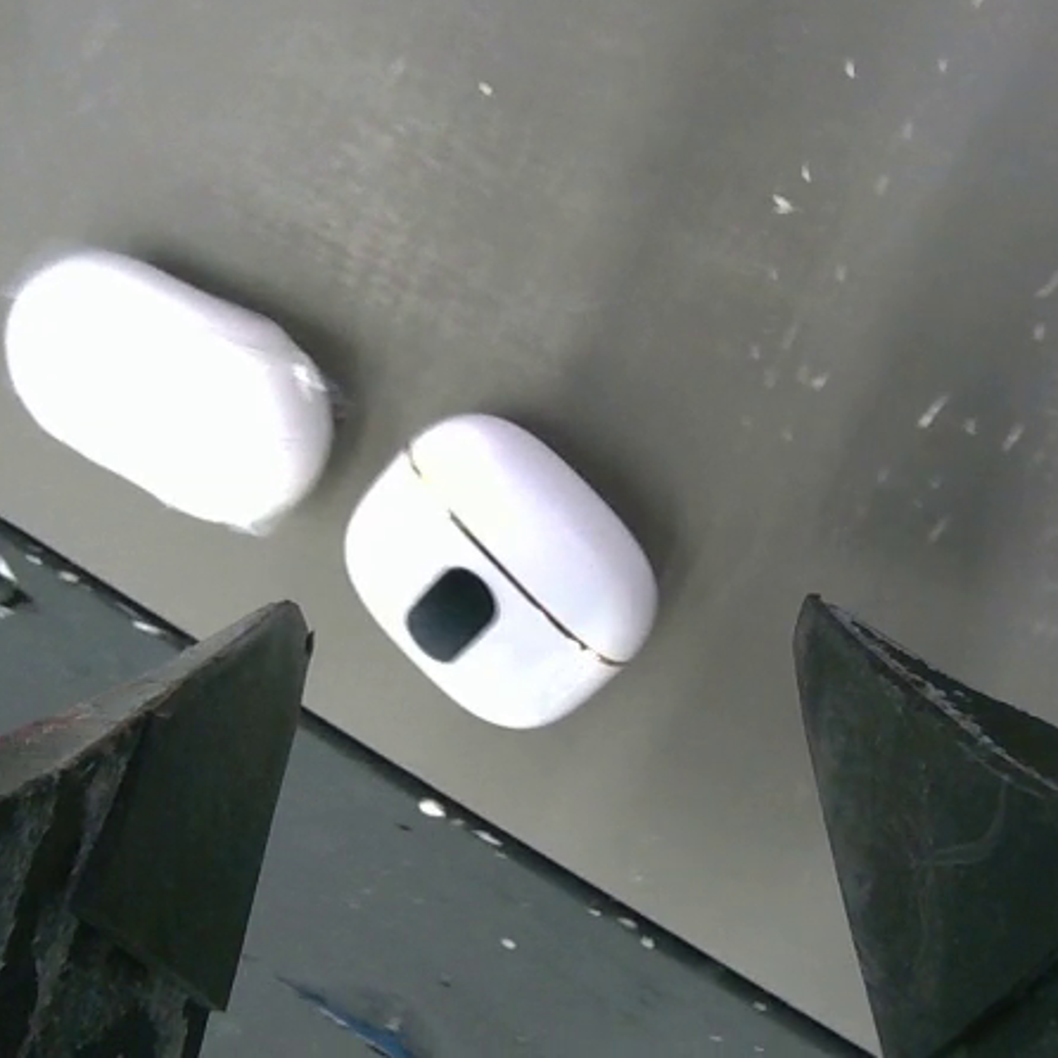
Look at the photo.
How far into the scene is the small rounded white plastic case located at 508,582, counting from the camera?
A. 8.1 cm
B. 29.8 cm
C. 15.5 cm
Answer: C.
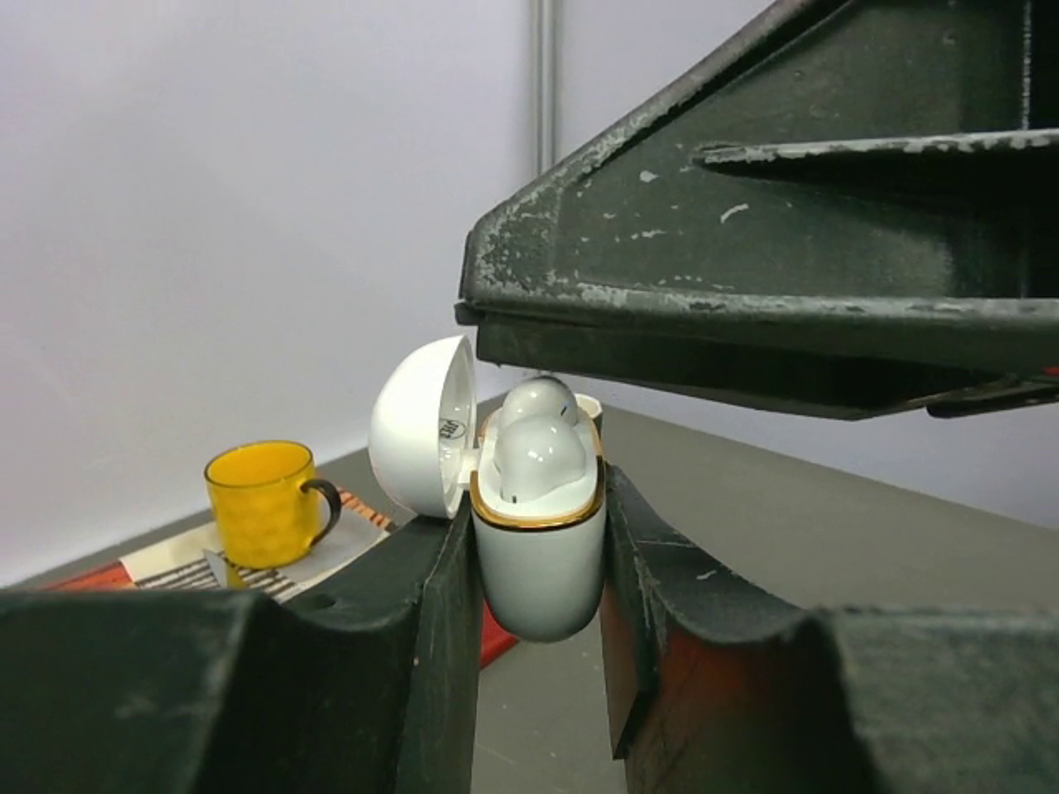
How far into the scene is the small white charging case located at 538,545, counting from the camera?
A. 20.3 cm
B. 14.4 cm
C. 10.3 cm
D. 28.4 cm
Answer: C.
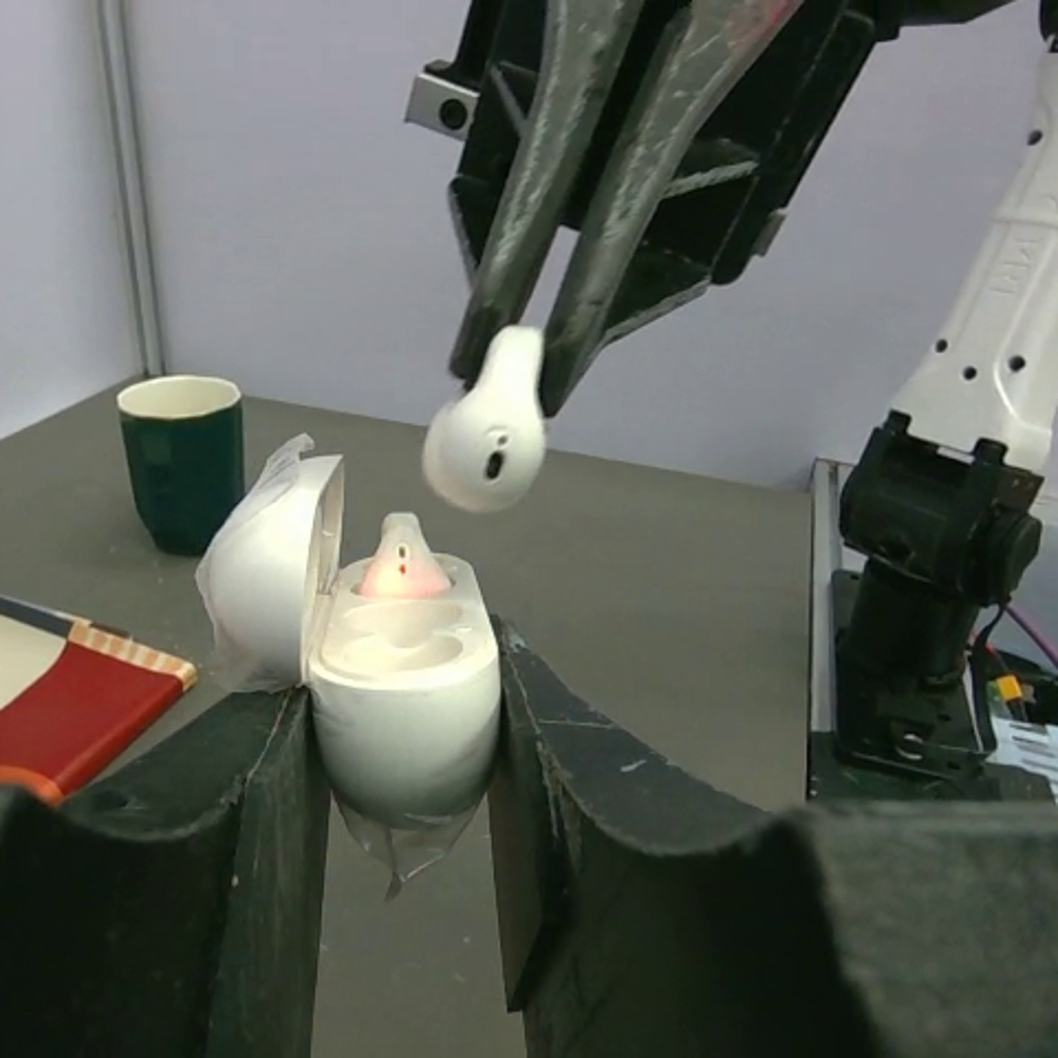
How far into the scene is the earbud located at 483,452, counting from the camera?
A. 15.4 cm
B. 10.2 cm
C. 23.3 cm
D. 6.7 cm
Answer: B.
